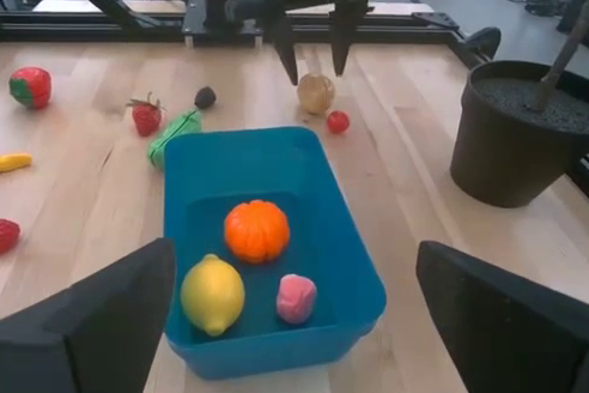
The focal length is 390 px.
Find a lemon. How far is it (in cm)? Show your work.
Pixel: (211, 292)
Edge pixels: (188, 271), (237, 320)
Apparent size = √((237 - 188)² + (320 - 271)²) = 69 px
True size ≈ 4.6 cm
Distance from the camera = focal length × true size / apparent size = 390 × 4.6 / 69 = 26.0 cm
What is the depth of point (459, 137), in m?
0.378
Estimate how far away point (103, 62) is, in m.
0.567
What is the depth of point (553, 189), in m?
0.395
